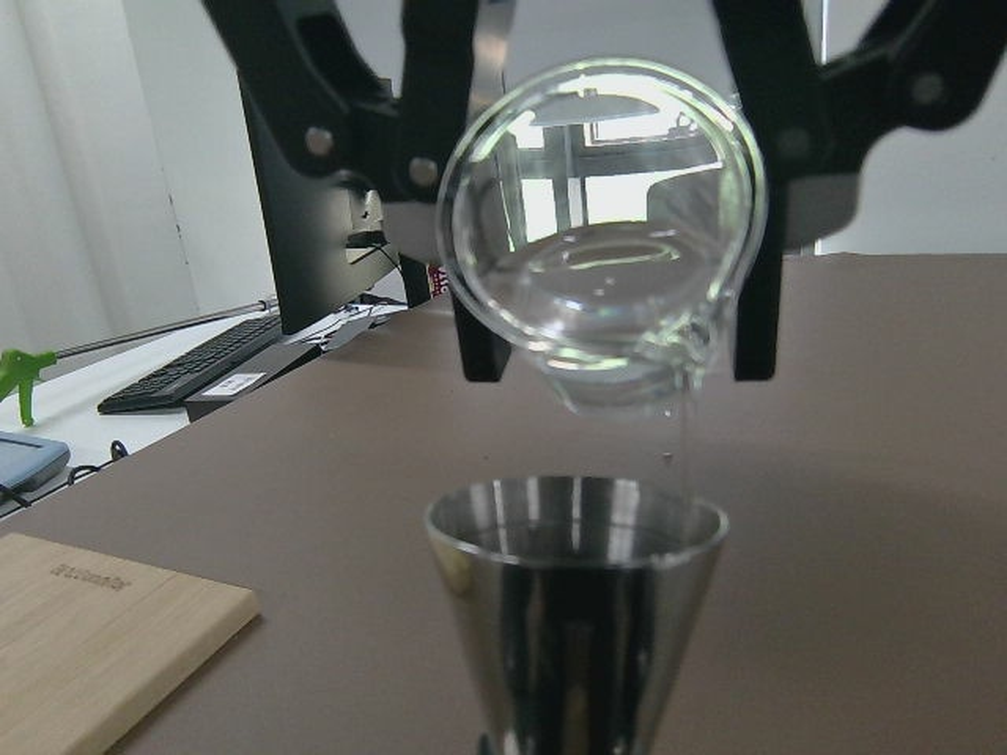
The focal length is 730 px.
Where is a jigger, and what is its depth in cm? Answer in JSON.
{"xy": [575, 578], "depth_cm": 9.5}
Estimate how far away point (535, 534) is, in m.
0.125
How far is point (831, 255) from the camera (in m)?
1.155
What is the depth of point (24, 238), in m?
2.327
